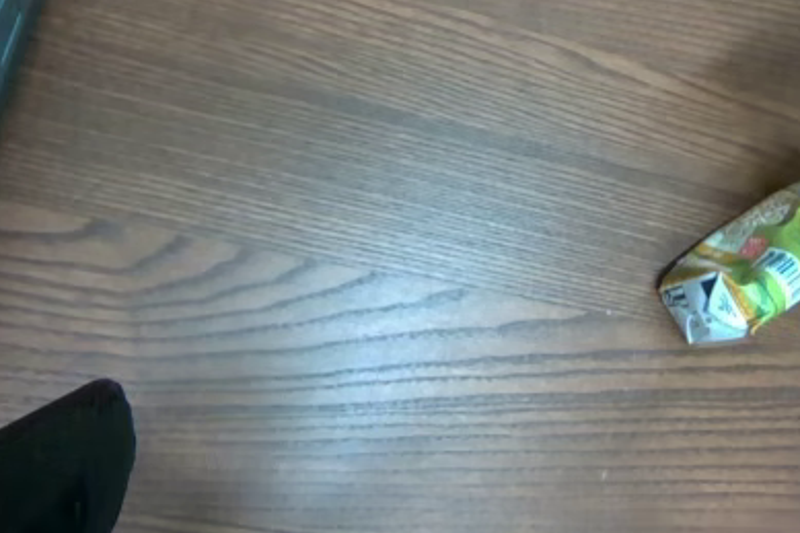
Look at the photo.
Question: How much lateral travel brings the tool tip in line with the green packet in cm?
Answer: Right by 14.2cm

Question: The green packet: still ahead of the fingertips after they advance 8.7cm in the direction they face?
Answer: Yes

